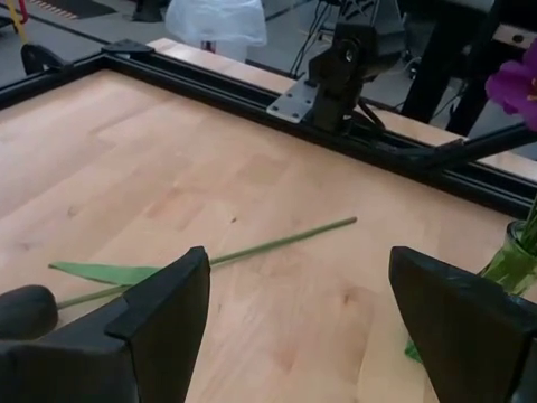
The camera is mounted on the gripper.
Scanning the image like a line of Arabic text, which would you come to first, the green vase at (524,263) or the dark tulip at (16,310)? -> the green vase
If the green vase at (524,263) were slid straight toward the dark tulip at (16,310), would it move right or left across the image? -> left
